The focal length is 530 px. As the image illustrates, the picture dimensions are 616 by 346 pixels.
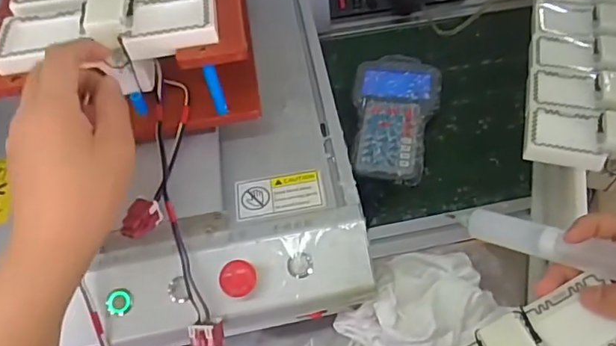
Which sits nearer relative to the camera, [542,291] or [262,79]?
[542,291]

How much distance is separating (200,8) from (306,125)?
0.15 meters

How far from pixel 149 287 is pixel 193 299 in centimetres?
4.5

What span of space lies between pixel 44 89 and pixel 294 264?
22.1cm

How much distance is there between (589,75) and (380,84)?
26.8cm

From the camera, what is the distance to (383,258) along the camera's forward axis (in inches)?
21.26

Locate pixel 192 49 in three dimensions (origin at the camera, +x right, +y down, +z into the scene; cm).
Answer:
(-8.9, -9.6, 41.8)

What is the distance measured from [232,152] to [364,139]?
190 mm

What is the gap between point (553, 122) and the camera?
45.4 centimetres

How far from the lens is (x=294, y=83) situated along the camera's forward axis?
0.55 m

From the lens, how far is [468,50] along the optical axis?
2.360 ft

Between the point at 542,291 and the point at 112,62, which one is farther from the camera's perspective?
the point at 112,62

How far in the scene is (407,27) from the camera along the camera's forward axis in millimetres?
757

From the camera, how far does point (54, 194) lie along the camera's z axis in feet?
1.10

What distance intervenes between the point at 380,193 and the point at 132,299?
0.945 ft

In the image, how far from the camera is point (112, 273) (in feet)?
1.46

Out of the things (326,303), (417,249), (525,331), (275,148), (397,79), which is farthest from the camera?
(397,79)

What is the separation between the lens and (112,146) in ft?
1.16

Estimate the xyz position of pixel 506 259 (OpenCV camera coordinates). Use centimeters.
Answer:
(19.9, 8.7, 51.1)

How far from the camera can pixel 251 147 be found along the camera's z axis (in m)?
0.50

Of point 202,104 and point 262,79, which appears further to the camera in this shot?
point 262,79

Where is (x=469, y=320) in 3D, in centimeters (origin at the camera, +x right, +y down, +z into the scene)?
(14.7, 13.5, 46.8)

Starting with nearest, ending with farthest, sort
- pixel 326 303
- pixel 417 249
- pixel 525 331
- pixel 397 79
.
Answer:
pixel 525 331, pixel 326 303, pixel 417 249, pixel 397 79
